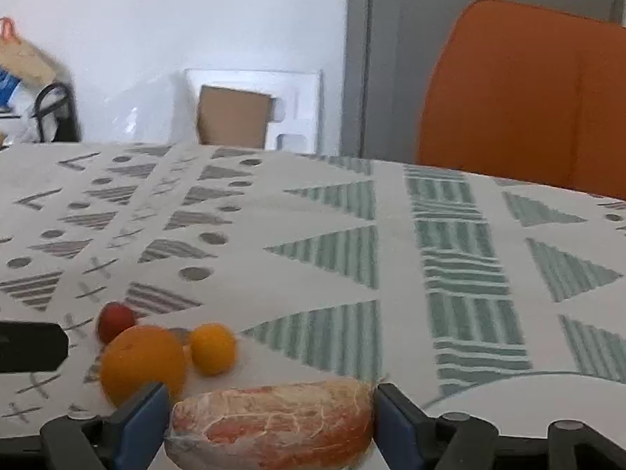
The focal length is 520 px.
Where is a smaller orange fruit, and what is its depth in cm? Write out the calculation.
Pixel: (213, 343)
Edges: (208, 323), (218, 374)
Size in the image = √((218 - 208)² + (374 - 323)²) = 52 px
True size ≈ 2.6 cm
Depth = focal length · true size / size in the image = 520 · 2.6 / 52 = 26.0 cm
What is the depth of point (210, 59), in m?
1.64
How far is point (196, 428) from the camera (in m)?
0.12
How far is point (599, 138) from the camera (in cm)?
62.1
